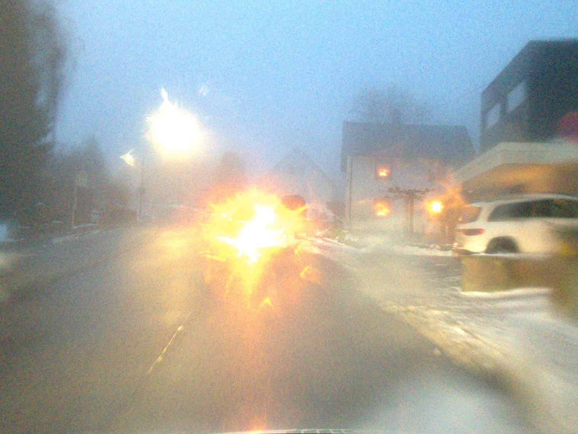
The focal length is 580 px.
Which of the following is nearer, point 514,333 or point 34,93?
point 514,333

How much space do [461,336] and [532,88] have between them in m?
10.4

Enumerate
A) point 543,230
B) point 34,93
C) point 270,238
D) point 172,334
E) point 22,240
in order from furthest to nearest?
point 22,240, point 270,238, point 34,93, point 543,230, point 172,334

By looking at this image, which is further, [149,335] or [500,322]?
[500,322]

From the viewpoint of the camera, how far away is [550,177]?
53.9ft

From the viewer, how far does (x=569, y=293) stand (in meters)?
8.09

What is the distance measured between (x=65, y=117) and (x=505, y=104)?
14.5 metres

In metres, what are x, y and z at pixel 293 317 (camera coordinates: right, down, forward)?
(0.07, 1.46, 8.95)

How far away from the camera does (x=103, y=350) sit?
264 inches

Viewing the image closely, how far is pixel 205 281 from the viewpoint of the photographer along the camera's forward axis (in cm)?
1317

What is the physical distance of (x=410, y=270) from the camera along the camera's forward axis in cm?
1622

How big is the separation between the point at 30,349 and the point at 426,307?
5.95m

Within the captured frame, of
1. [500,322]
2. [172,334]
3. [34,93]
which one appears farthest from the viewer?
[34,93]

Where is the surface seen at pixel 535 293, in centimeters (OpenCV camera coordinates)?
(482, 143, 1129)

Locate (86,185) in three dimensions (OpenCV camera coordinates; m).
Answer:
(-11.36, -1.67, 32.94)

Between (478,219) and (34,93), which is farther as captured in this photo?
(34,93)

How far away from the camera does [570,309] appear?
26.3ft

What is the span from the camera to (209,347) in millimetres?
7026

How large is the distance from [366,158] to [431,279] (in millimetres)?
28495

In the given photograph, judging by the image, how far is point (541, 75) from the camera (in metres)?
15.2

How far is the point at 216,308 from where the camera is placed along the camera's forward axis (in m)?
9.60

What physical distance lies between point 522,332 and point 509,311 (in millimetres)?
2124

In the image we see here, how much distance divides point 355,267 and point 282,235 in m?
5.10
